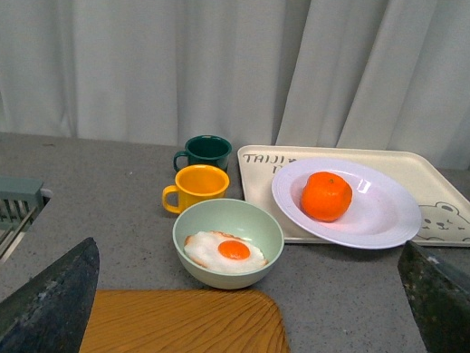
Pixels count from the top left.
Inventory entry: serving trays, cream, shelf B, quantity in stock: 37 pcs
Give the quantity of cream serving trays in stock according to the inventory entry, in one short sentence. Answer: The entry lists 37 pcs in stock.
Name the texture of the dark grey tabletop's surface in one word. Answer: Speckled
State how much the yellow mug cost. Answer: Can't tell from the photo.
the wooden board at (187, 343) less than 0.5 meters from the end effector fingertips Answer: Yes.
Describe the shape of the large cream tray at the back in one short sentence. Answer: The tray is rectangular with rounded corners.
